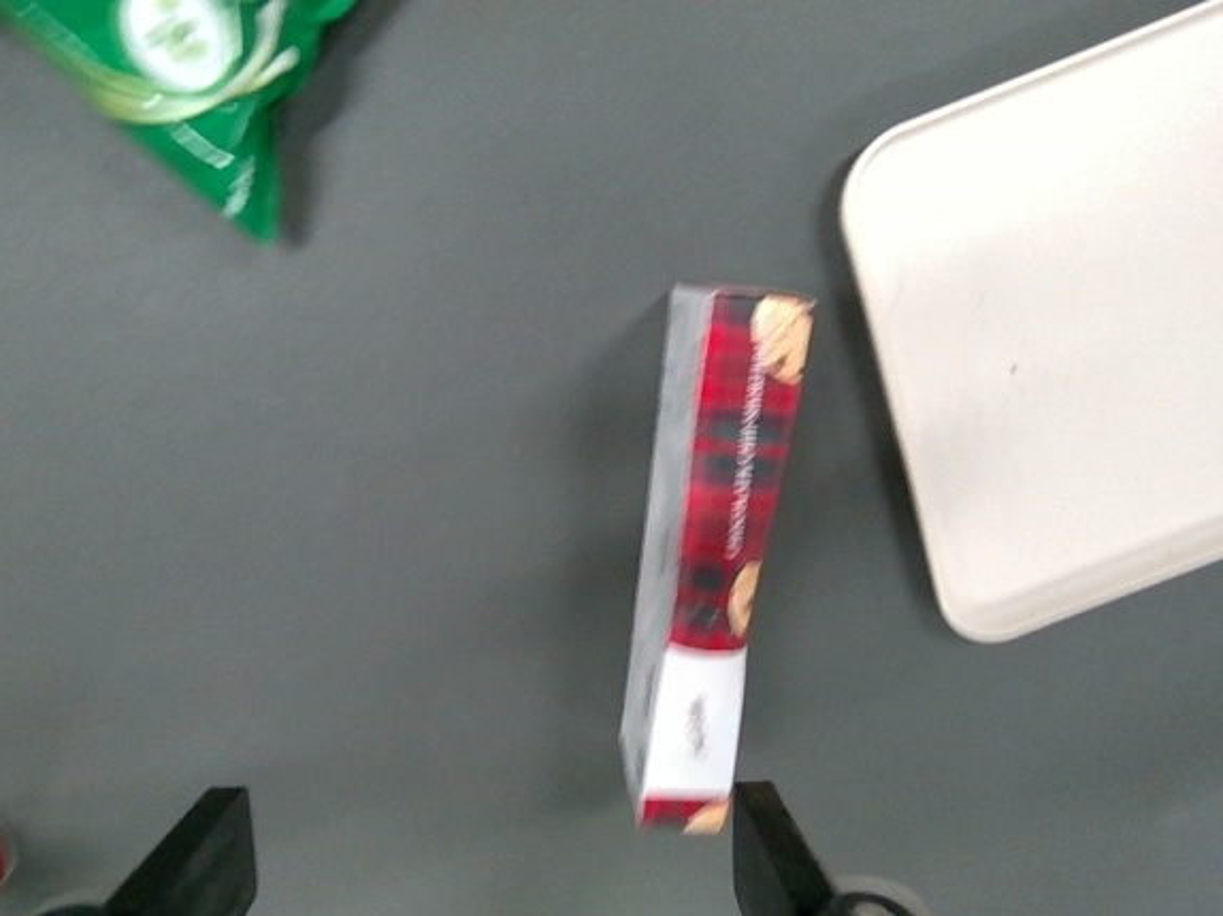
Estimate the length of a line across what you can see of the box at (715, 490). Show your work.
Physical size ≈ 22.9 cm
Edges: (667, 825), (744, 289)
Size in pixels = √((744 - 667)² + (825 - 289)²) = 542 px
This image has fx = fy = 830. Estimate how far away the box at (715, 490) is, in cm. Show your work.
Distance from the camera = focal length × physical size / size in pixels = 830 × 22.9 / 542 = 35.1 cm
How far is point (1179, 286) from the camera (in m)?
0.40
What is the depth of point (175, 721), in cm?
42.7
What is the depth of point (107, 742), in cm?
42.7
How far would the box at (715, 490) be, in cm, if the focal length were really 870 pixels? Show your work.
Distance from the camera = focal length × physical size / size in pixels = 870 × 22.9 / 542 = 36.8 cm
